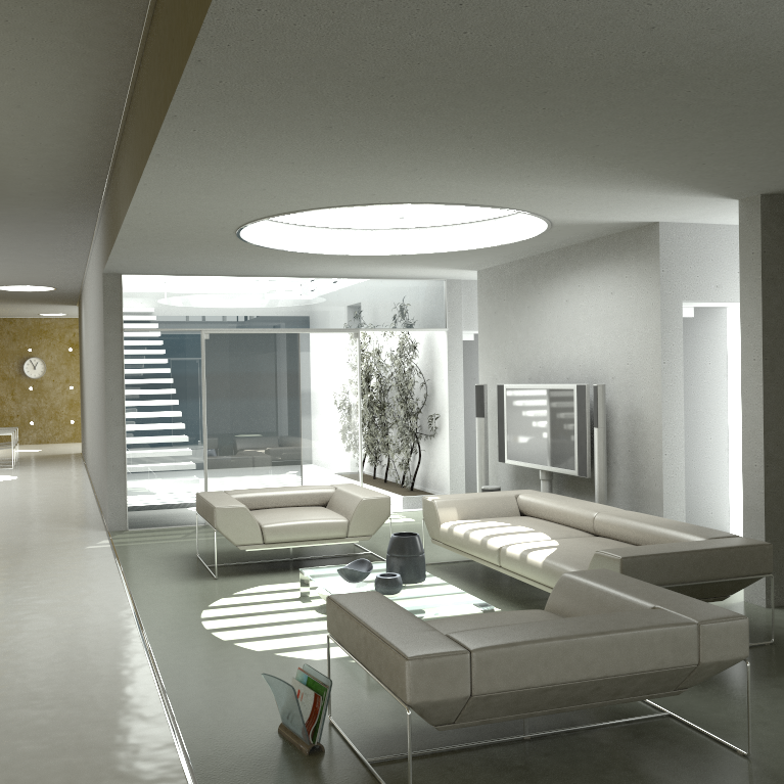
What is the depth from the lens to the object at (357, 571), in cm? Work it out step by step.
Edges: (342, 578), (371, 562)
Real size across the view ≈ 21.9 cm
Size in pixels = √((371 − 342)² + (578 − 562)²) = 33 px
Focal length ≈ 910 px
Distance from the camera = focal length × real size ÷ size in pixels = 910 × 21.9 ÷ 33 = 603.9 cm
